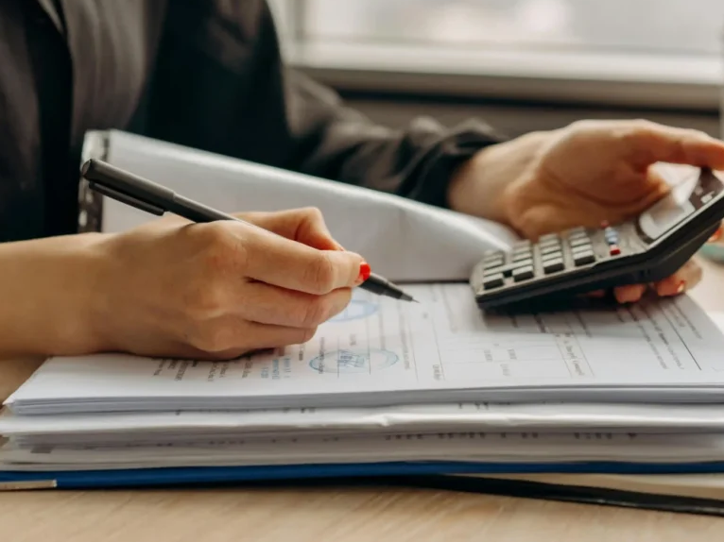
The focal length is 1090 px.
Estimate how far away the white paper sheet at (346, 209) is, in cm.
73.1
